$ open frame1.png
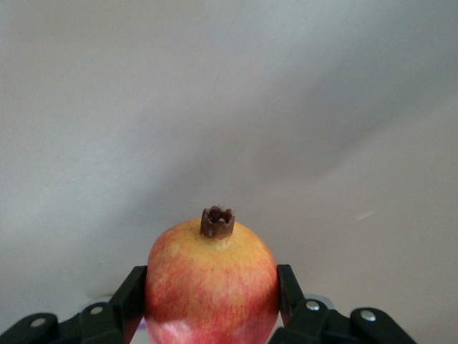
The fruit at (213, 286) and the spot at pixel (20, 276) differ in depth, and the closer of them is the fruit at (213, 286).
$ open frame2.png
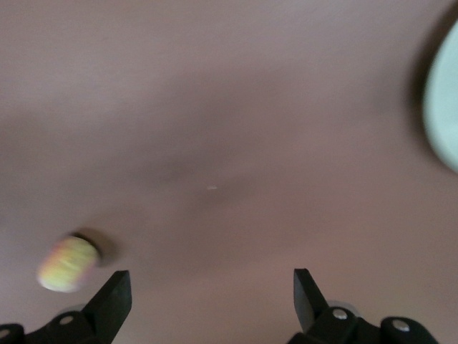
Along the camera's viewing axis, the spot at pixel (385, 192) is 13.8 in out.
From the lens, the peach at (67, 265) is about 14.8 in away.
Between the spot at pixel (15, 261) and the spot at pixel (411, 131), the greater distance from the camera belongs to the spot at pixel (15, 261).
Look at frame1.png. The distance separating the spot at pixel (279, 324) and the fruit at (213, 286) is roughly 3.3 in.
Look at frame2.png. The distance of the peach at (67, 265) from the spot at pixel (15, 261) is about 6.5 in.
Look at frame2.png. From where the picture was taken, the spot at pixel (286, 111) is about 12.6 in away.
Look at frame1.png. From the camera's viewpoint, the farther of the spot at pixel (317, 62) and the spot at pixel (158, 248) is the spot at pixel (317, 62).
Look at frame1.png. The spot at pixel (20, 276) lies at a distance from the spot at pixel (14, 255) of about 1.3 in.
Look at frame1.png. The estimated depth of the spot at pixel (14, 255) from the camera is 13.6 in.
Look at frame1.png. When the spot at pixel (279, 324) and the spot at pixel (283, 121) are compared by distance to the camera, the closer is the spot at pixel (279, 324).
